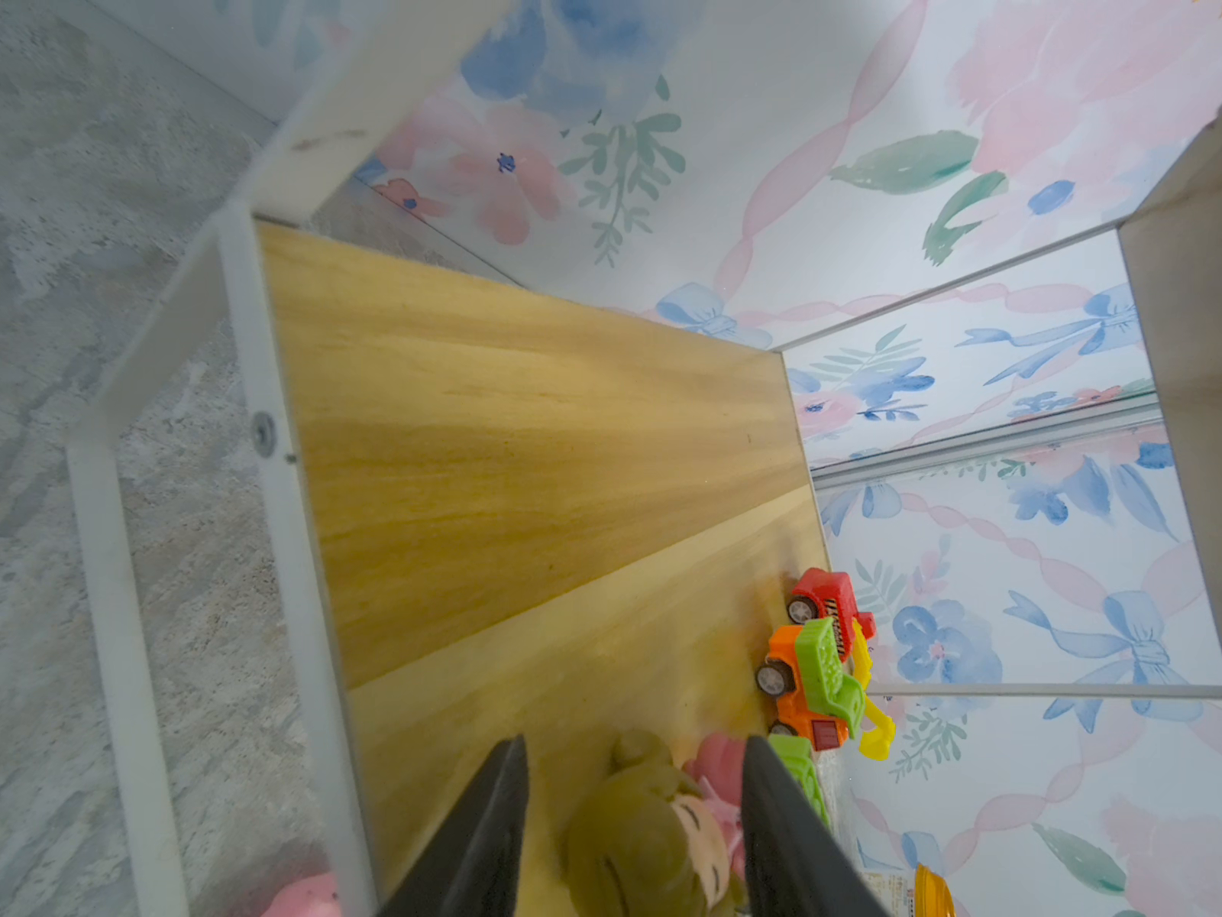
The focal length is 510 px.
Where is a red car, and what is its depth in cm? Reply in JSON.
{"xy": [819, 597], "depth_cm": 24.4}
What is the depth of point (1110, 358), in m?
0.585
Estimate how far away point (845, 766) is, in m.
0.749
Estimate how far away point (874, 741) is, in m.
0.247
